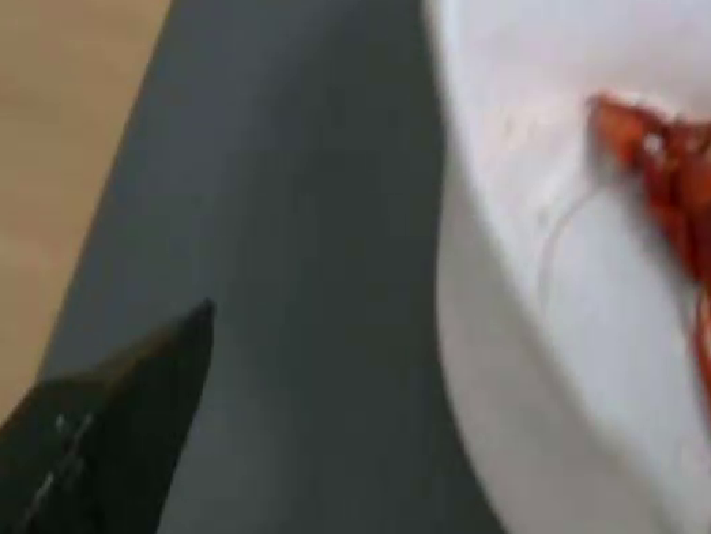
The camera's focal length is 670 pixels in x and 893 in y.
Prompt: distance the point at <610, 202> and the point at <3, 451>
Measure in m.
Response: approx. 0.231 meters

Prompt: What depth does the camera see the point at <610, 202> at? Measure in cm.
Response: approx. 26.1 centimeters

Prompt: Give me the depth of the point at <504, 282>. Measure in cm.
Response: approx. 14.3 centimeters

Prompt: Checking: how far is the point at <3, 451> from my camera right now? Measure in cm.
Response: approx. 8.8 centimeters

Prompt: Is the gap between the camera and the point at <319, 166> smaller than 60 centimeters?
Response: yes

